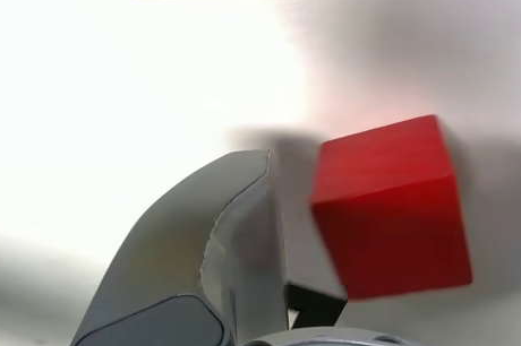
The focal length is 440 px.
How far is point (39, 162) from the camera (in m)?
0.185
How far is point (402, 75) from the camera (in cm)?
14.1
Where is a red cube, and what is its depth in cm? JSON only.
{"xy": [384, 199], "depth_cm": 11.8}
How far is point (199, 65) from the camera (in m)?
0.151
